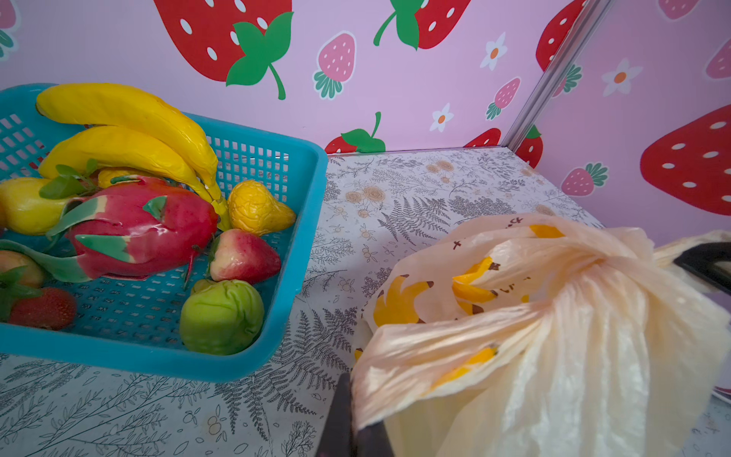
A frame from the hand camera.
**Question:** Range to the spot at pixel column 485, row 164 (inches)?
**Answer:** 23.9 in

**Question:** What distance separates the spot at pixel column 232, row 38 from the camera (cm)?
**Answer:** 36.1 cm

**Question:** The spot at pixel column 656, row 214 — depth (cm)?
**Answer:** 50.7 cm

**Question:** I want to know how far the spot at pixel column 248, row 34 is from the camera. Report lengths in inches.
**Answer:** 14.4 in

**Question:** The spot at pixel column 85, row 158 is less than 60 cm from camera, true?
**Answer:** yes

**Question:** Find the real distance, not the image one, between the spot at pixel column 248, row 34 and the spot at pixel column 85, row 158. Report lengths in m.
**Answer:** 0.254 m

